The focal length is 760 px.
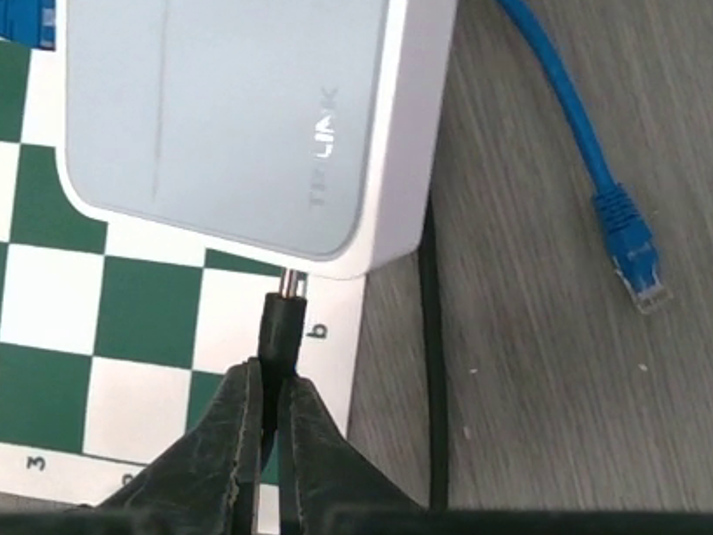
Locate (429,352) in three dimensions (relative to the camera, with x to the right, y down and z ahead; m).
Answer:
(0.025, 0.030, 0.267)

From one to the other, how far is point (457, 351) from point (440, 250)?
36mm

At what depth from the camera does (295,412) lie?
0.117 metres

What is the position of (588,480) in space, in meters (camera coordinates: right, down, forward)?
(0.080, 0.075, 0.268)

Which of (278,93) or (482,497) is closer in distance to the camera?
(278,93)

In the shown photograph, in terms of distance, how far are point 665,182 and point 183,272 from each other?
17.2 centimetres

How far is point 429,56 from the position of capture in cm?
12.3

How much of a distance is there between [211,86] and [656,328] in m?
0.198

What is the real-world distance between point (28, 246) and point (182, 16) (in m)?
0.172

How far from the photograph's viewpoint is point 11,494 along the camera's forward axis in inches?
10.53

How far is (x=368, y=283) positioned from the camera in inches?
10.66

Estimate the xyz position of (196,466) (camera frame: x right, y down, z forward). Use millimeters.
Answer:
(-20, 25, 93)

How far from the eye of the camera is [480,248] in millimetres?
271

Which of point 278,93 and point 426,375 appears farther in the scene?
point 426,375

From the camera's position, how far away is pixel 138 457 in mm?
266

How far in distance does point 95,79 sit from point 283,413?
7.1 centimetres

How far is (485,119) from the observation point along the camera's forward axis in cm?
27.4

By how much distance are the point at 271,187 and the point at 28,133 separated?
7.23 inches

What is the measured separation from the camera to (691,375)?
27.0 cm

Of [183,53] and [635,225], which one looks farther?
[635,225]

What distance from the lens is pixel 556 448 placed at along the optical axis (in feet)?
0.880
